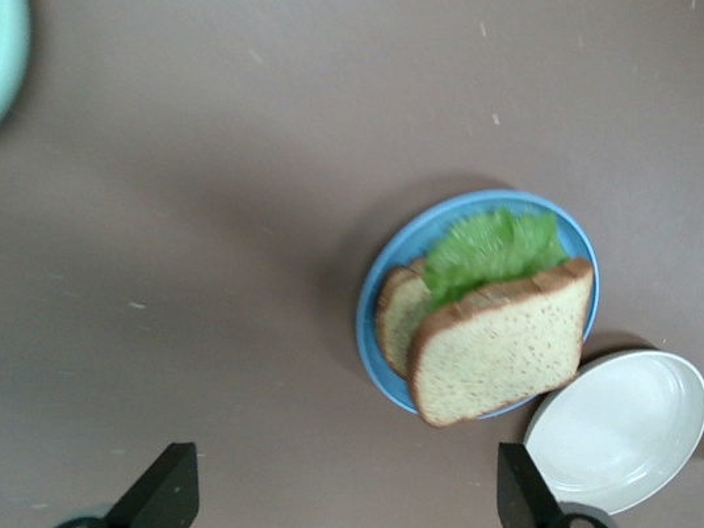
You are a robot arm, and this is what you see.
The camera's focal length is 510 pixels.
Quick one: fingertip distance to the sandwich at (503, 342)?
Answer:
~20.3 centimeters
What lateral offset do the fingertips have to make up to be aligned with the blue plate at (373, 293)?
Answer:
right by 0.4 centimeters
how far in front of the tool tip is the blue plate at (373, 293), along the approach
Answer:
~21.2 centimeters
